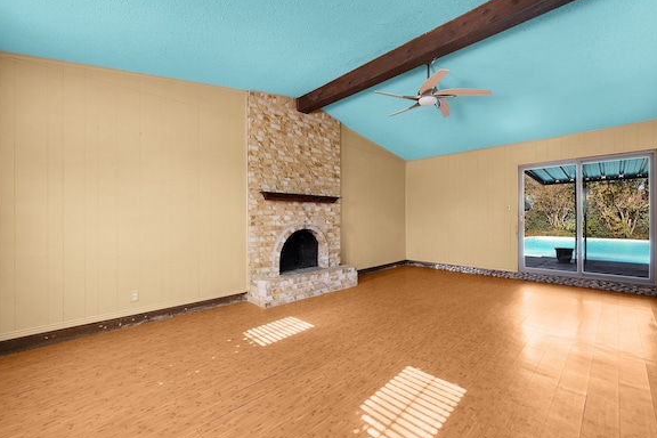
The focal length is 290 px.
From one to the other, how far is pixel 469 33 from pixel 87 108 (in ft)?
13.7

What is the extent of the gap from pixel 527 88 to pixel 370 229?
3798mm

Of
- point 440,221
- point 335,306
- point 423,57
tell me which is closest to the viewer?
point 423,57

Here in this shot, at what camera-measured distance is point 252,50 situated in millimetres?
3368

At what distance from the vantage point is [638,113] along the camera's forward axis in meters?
4.14

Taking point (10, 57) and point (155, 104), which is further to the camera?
point (155, 104)

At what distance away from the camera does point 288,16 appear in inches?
110

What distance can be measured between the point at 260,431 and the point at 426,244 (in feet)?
20.0

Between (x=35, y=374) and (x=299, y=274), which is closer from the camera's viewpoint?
(x=35, y=374)

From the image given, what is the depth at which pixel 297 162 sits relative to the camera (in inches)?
199

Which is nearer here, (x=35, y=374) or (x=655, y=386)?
(x=655, y=386)

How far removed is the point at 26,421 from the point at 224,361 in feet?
4.07

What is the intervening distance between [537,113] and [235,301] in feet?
18.6

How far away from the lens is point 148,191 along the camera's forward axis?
12.1 feet

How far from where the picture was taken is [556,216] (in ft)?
20.5

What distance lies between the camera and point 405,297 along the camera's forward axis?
14.9 feet

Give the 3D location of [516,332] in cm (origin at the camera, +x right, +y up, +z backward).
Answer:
(210, -126, -307)

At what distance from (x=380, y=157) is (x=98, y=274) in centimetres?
554

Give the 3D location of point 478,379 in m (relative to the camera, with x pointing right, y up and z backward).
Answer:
(1.20, -1.27, -2.20)

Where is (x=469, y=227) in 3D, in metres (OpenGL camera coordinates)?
(3.21, -0.19, -6.31)

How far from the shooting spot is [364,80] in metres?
3.89

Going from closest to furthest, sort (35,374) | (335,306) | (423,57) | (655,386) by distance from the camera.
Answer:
(655,386), (35,374), (423,57), (335,306)

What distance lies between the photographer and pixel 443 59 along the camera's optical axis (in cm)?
355
